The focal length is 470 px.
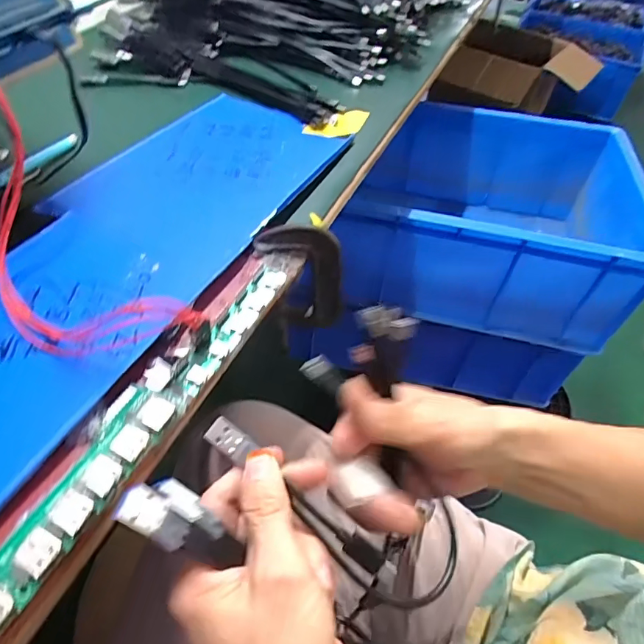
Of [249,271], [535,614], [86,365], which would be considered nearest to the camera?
[86,365]

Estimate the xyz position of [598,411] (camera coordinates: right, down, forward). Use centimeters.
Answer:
(70.6, 23.1, 124.7)

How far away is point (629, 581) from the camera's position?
1.225ft

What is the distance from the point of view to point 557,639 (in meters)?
0.32

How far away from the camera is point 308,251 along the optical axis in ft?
1.03

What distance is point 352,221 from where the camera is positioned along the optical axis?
0.60 metres

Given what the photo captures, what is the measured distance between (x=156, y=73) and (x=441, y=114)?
0.46 m

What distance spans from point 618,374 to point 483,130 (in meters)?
0.81

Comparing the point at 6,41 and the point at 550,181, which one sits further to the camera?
the point at 550,181

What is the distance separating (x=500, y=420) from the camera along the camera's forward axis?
0.26 meters

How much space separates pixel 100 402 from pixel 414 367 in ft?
1.94

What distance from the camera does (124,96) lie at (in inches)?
18.68

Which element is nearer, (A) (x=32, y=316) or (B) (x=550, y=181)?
(A) (x=32, y=316)

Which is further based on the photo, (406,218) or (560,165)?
(560,165)

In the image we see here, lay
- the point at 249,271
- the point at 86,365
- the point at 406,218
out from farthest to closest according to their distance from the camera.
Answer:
the point at 406,218 > the point at 249,271 > the point at 86,365

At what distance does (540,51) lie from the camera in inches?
74.97

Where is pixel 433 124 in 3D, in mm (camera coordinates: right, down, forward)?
(176, -312, 759)

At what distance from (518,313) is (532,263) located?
0.286 ft

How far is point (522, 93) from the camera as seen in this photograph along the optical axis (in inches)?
74.59

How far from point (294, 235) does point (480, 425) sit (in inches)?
6.25

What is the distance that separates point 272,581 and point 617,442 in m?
0.23

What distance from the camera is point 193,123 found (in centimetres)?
40.7

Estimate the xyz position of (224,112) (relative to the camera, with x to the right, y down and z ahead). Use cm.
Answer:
(-8.9, -19.0, 42.8)
